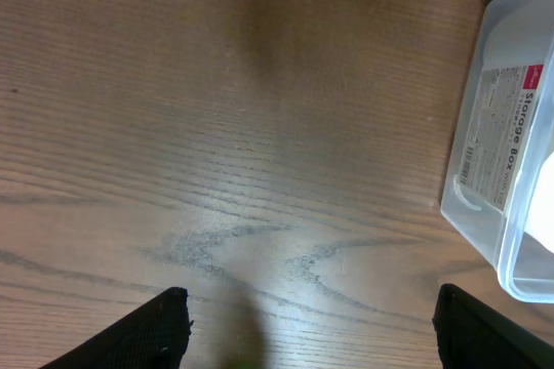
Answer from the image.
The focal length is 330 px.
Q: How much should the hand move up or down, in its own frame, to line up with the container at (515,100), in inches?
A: 1.3 inches up
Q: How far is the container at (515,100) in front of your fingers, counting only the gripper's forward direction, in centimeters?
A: 11.4 centimeters
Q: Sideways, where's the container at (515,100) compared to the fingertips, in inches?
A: 4.6 inches to the right
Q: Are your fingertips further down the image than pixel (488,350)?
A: no
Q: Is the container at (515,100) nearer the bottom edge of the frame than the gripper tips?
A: no
